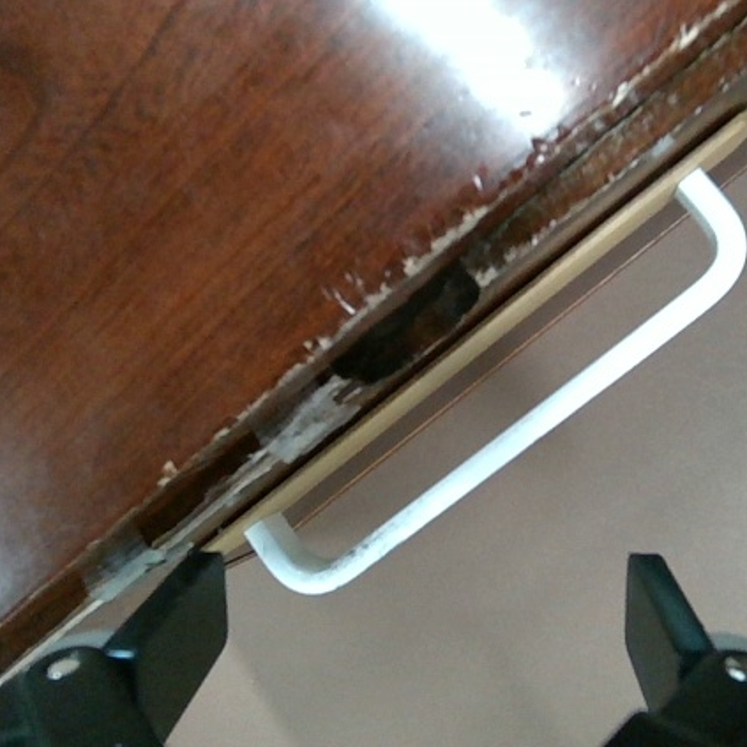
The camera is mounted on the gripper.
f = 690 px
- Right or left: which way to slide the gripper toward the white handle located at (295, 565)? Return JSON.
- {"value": "left"}
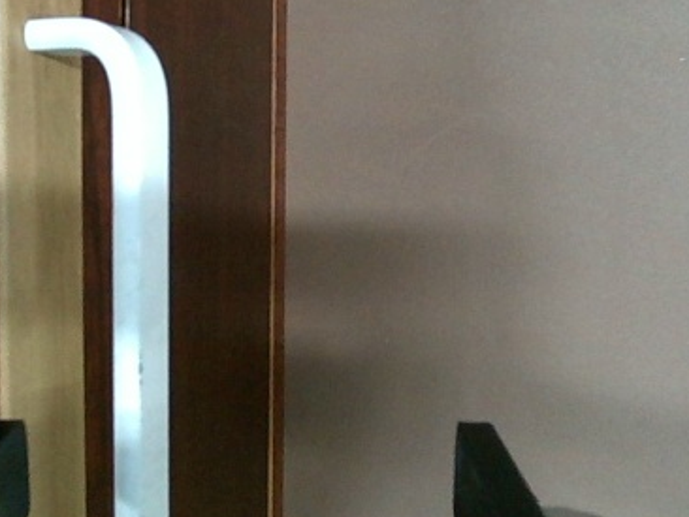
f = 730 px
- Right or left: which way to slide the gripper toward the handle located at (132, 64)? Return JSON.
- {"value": "left"}
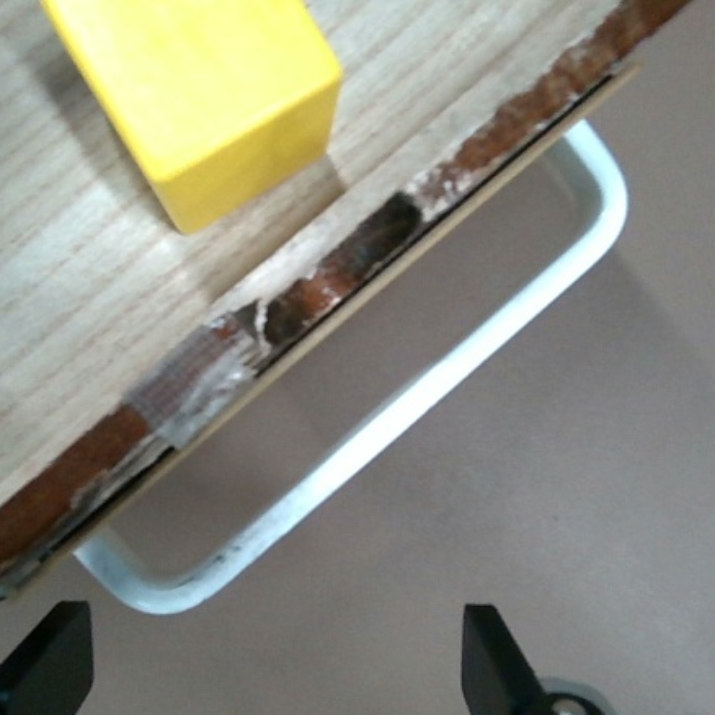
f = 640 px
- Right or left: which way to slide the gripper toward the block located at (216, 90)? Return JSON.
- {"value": "left"}
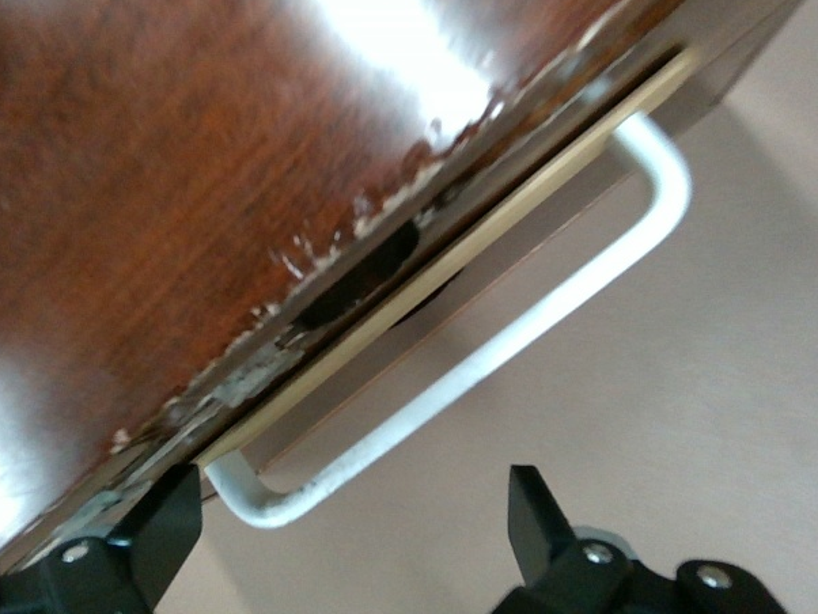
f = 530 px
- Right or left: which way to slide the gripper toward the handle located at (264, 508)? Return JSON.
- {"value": "left"}
